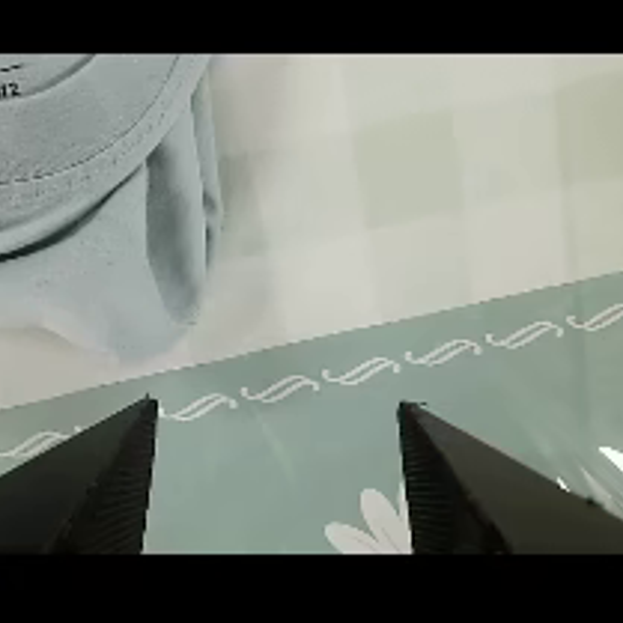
(1) Where along the depth axis is the spot at pixel [117, 114], counting from the camera? Tell me briefly.
Solution: It's about 260 millimeters away.
(2) From where this photo was taken, how far away is the spot at pixel [341, 162]? Tell me briefly.
Solution: Around 275 millimeters.
(3) Find the depth of the spot at pixel [266, 236]. Tell me briefly.
Solution: Close to 280 millimeters.
(4) Which is farther away in this picture, the spot at pixel [257, 81] or the spot at pixel [314, 451]? Tell me briefly.
Solution: The spot at pixel [314, 451] is further.
(5) Is the spot at pixel [198, 73] at less than 140 millimeters from the camera?
Solution: No
(6) Give the depth of the spot at pixel [445, 81] relative to the camera. Tell me briefly.
Solution: Depth: 271 millimeters.
